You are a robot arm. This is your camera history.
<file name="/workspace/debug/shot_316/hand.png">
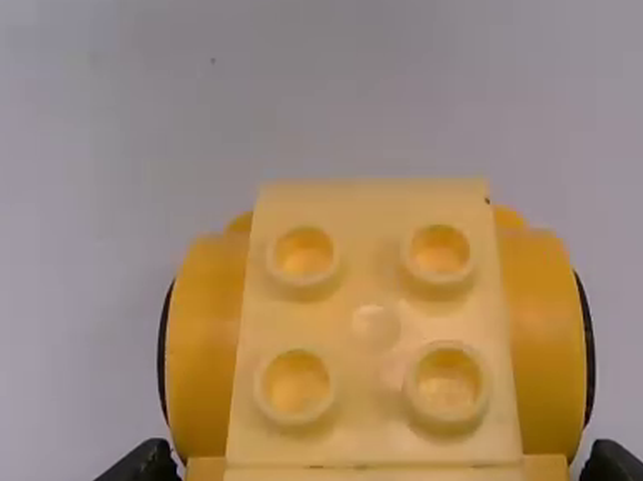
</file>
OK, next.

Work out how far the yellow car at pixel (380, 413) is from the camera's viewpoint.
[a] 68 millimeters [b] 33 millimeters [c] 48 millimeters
a
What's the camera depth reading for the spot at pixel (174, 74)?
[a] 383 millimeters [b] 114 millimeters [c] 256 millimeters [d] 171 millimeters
d
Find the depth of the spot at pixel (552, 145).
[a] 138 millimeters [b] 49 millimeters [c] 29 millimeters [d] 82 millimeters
a
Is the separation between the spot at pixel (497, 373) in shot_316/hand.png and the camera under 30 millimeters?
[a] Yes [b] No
b
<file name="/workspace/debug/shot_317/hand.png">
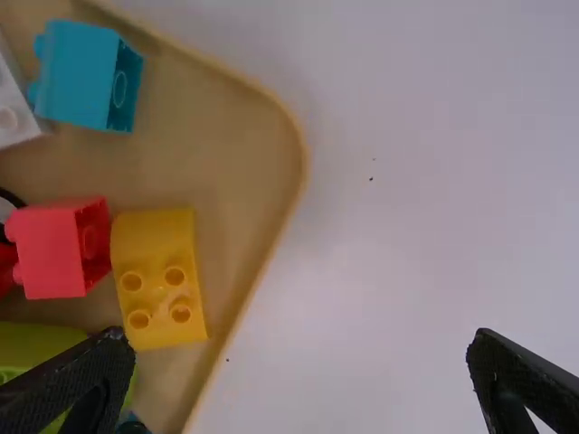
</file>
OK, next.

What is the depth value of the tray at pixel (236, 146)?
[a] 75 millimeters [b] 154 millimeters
b
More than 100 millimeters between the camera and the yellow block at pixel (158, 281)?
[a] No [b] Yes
b
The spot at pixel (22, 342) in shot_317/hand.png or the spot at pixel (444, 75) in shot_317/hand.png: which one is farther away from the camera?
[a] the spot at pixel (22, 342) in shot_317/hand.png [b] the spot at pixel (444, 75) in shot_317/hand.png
b
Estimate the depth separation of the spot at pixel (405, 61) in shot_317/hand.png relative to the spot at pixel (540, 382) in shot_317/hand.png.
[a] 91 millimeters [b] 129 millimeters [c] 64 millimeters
a
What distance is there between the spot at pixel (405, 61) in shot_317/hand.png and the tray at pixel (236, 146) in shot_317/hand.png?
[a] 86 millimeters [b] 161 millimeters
a
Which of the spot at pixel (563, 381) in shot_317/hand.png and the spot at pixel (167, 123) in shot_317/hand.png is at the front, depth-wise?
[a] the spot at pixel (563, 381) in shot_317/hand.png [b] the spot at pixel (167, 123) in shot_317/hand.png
a
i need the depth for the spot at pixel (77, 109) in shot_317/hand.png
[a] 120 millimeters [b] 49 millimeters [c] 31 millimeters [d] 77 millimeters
a
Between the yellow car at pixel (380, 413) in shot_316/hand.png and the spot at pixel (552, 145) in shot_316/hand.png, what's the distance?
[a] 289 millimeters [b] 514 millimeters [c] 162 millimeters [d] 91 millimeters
d
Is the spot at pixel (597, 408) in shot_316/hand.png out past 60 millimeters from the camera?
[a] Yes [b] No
a
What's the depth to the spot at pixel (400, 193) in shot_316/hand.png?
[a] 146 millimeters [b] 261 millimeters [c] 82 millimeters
c
